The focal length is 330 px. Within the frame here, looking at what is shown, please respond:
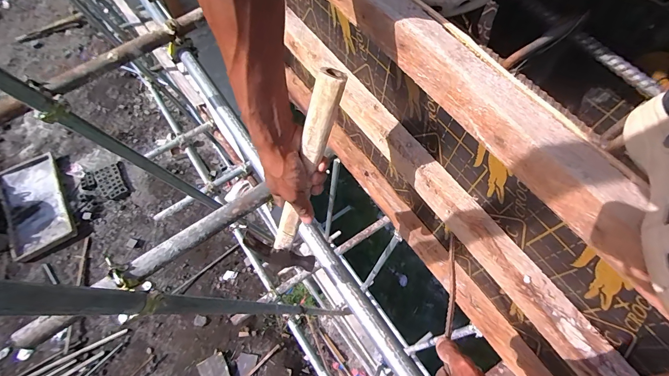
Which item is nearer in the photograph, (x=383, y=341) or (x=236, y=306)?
(x=383, y=341)

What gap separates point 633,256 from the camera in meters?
0.28

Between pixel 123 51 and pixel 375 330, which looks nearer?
pixel 375 330

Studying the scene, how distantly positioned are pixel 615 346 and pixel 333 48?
0.62 m

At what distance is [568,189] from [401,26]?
25.0 cm

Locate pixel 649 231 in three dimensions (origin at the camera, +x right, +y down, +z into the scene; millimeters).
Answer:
(250, 35, 255)

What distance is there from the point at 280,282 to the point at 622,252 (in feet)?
5.65

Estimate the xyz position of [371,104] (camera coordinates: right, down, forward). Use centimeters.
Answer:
(6.4, -14.6, 58.1)

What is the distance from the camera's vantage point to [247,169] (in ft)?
7.29

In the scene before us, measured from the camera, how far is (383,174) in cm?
73.6

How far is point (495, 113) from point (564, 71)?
32.2 cm

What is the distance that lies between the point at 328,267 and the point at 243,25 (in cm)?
59.3

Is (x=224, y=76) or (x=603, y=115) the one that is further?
(x=224, y=76)

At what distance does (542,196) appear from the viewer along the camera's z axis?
13.14 inches

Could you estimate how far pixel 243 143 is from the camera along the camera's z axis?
3.083ft

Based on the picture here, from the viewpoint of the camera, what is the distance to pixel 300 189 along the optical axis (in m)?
0.43

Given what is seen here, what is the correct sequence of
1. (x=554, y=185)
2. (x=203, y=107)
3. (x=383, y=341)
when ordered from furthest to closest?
(x=203, y=107) → (x=383, y=341) → (x=554, y=185)

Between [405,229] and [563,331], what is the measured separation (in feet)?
1.06

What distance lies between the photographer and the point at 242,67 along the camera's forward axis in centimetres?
33.5

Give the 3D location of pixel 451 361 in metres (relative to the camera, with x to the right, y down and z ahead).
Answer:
(0.136, 0.202, 0.377)

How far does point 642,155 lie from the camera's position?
0.974 ft

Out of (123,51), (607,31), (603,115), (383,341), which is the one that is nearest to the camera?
(607,31)

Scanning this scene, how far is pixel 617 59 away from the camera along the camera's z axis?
1.341 ft
